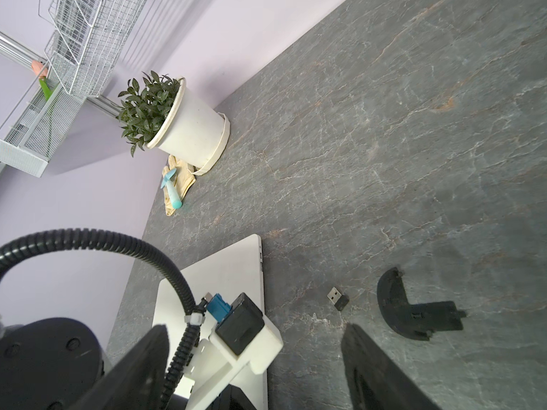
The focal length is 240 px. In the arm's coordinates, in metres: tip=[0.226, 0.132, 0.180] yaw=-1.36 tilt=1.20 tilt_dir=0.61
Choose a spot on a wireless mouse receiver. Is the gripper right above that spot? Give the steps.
Wireless mouse receiver: at (338, 297)
Spot straight below the gripper: (400, 356)
Error right in the picture ~ -0.042 m
Error up in the picture ~ 0.050 m
Picture right, in the arm's axes = (cos(yaw), sin(yaw)) = (cos(-1.36), sin(-1.36)) = (0.209, -0.978)
Picture up, in the arm's axes = (-sin(yaw), cos(yaw)) = (0.978, 0.209)
Move = error right * picture right + error up * picture up = -0.042 * (0.209, -0.978) + 0.050 * (0.978, 0.209) = (0.040, 0.052) m
Goal = tip + move = (0.226, 0.132) + (0.040, 0.052) = (0.266, 0.184) m
Distance to move = sqrt(0.040**2 + 0.052**2) = 0.066 m
Lined up (within 0.02 m)? 0.066 >= 0.02, so no
